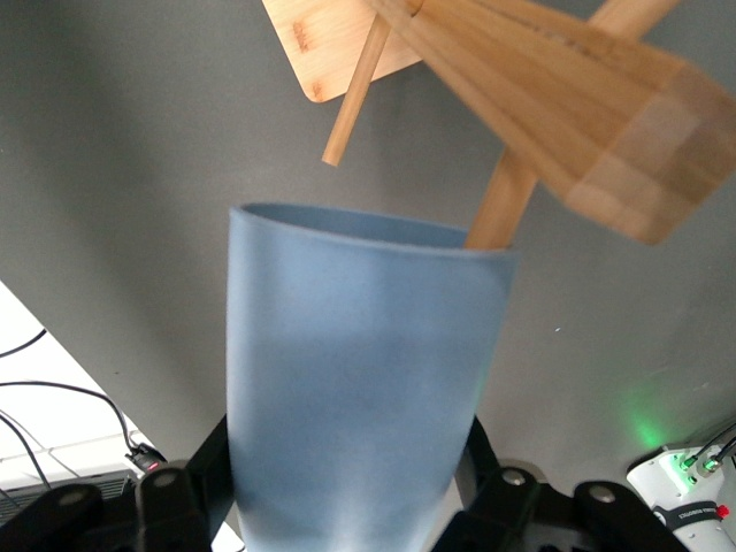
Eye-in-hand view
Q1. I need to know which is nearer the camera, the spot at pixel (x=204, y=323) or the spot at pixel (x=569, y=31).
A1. spot at pixel (x=569, y=31)

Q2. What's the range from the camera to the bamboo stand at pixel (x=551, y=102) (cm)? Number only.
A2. 8

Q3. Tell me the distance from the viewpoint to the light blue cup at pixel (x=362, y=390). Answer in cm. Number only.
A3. 10

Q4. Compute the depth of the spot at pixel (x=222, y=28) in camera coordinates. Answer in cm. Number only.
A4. 33

